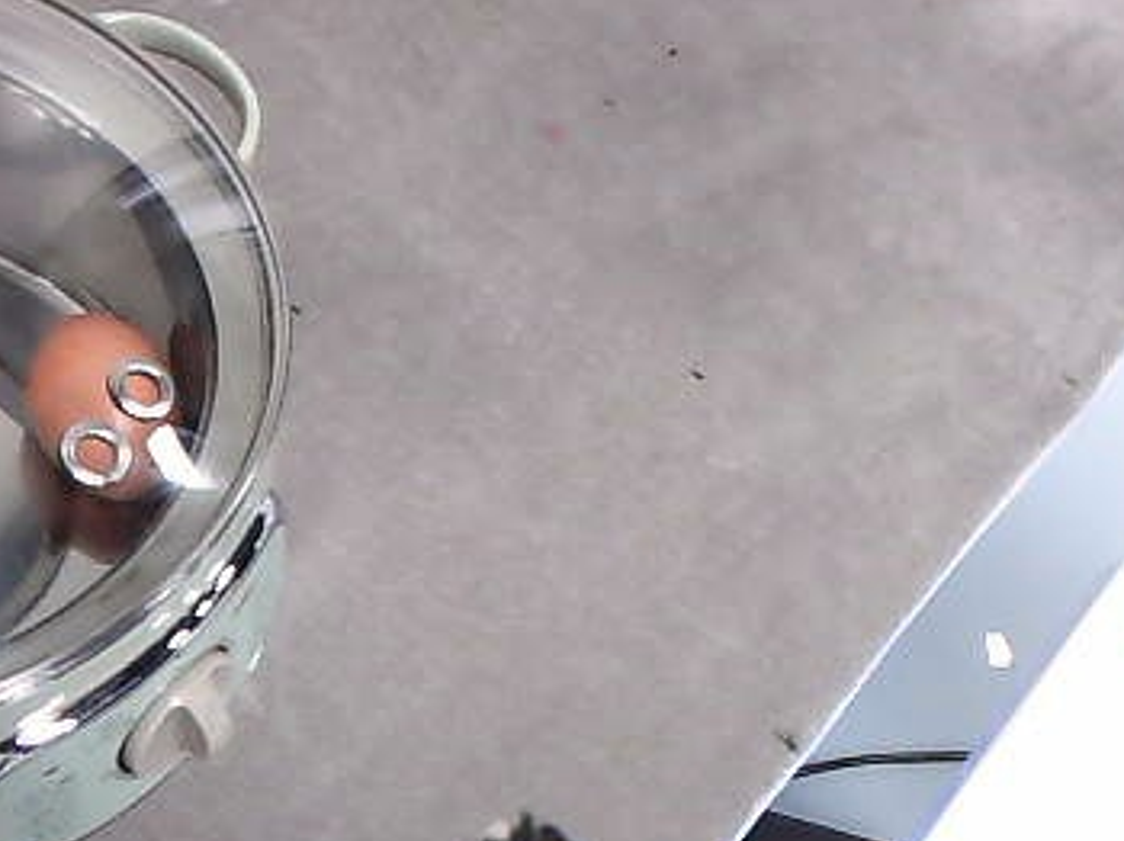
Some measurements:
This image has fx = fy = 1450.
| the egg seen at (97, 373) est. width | 3.6 centimetres. |
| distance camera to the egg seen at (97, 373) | 36.9 centimetres. |
